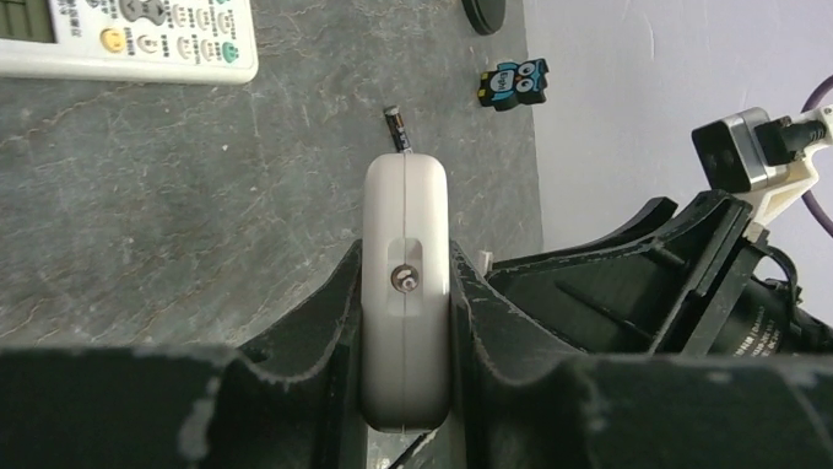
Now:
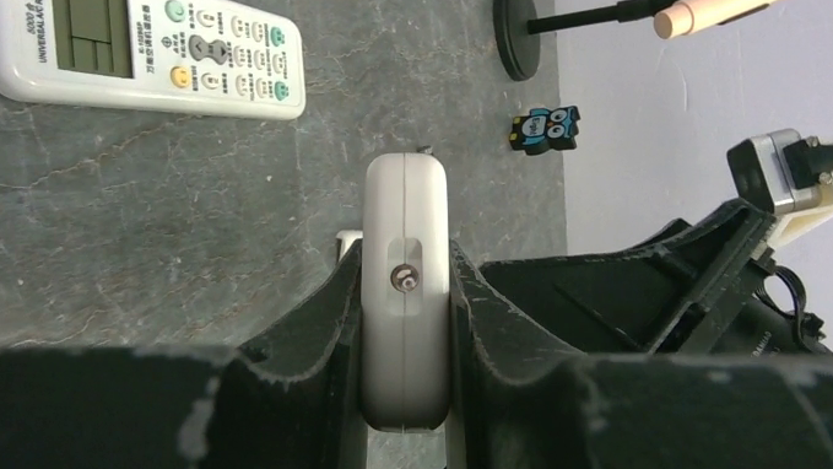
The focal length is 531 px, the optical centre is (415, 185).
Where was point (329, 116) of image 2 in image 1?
[286, 78]
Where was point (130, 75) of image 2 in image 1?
[52, 40]
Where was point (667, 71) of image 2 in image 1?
[634, 20]
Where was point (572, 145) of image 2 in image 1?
[541, 99]
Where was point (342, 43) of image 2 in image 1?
[296, 0]
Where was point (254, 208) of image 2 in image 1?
[211, 179]
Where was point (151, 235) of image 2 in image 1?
[97, 215]
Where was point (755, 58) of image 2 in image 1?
[720, 2]
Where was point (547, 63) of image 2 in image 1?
[513, 15]
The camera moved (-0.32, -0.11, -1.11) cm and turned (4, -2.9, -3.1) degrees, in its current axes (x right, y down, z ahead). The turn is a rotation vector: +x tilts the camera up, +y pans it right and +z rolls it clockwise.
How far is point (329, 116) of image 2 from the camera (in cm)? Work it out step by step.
In image 1: (286, 78)
Lens distortion: small
Corrected for the turn = (286, 78) rotated by (-4, 2.9, 3.1) degrees = (320, 111)
Shift in x = 320 - 329 = -9 px, too small to triangulate
Depth by eye ≈ 31.0 cm
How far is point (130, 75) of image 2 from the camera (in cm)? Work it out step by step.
In image 1: (52, 40)
Lens distortion: small
Corrected for the turn = (52, 40) rotated by (-4, 2.9, 3.1) degrees = (103, 65)
Shift in x = 103 - 130 = -27 px
Pixels from centre = 103 - 415 = -312 px
Depth = (focal length · move right - pixels from centre · move ahead) / shift = (531 · (-0.32) - (-312) · (-1.11)) / (-27) = (-169.92 - 346.32) / (-27) = -516.24 / (-27) = 19.1 cm
